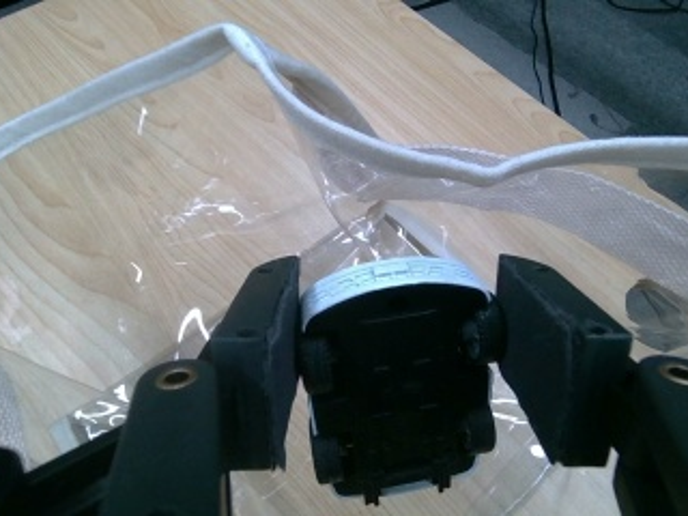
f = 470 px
Say how far the spot at pixel x=323, y=134 is from the white roof at pixel x=396, y=373. [mm] No need to be exact. Answer in a sentence. Answer: The direct distance between the spot at pixel x=323, y=134 and the white roof at pixel x=396, y=373 works out to 69 millimetres.
How much greater is the camera distance to the spot at pixel x=600, y=91 than to the spot at pixel x=239, y=95, in mm? No need to be exact. Answer in a sentence. Answer: The spot at pixel x=600, y=91 is more remote from the camera than the spot at pixel x=239, y=95 by 881 millimetres.
Please verify whether the lens is less than 38 millimetres from the spot at pixel x=553, y=390. Return a boolean. Answer: false
